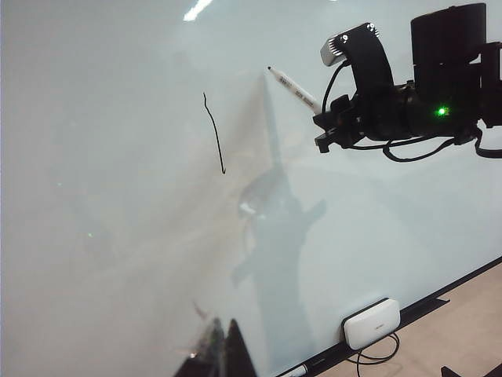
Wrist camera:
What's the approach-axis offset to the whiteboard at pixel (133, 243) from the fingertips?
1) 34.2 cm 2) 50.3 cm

1

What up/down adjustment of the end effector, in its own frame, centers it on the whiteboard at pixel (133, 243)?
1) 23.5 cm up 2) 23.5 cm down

2

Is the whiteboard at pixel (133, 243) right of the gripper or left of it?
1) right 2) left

2

